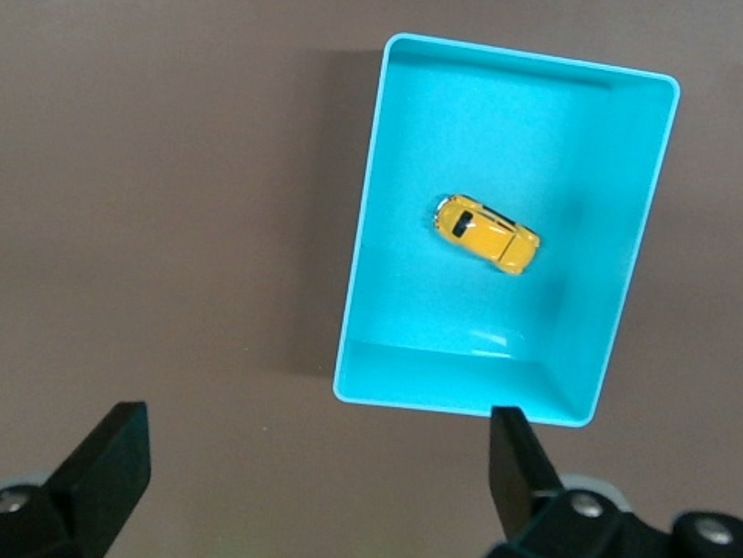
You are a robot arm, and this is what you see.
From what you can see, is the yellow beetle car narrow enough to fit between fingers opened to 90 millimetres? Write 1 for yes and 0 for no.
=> 1
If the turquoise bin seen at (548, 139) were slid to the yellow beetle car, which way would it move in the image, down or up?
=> down
